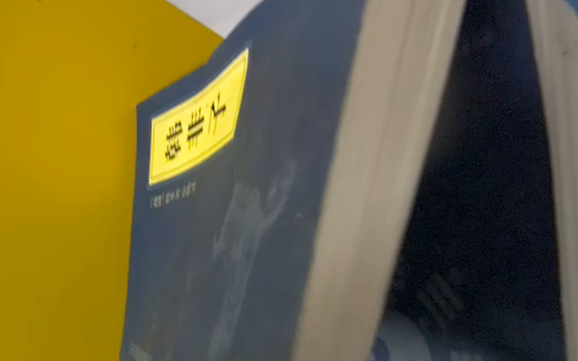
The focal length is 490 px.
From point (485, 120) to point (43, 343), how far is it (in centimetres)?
18.7

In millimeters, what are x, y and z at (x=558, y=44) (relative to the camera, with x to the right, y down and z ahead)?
(60, -29, 118)

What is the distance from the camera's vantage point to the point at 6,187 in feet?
0.645

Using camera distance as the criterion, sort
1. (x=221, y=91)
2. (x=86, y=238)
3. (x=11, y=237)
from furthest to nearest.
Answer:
(x=86, y=238) → (x=11, y=237) → (x=221, y=91)

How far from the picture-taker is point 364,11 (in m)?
0.072

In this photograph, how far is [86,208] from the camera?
8.69 inches

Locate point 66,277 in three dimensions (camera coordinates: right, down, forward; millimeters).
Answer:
(-100, 41, 210)

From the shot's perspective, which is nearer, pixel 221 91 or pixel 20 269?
pixel 221 91

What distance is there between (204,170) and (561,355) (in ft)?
0.331

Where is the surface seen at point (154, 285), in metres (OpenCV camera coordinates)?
(-0.055, 0.039, 0.192)

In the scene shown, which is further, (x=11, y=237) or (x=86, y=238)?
(x=86, y=238)

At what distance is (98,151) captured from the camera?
0.229 meters

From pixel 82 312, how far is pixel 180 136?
0.091 meters

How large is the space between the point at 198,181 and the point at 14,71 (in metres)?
0.112

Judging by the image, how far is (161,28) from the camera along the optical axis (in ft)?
0.869

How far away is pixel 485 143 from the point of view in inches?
4.69

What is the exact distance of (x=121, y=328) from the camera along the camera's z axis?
22.5 cm

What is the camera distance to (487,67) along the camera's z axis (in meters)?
0.119

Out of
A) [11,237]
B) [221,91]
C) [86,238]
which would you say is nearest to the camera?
[221,91]

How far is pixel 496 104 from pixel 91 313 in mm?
184

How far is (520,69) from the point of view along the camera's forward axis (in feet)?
0.372

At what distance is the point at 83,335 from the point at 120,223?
5.0 cm
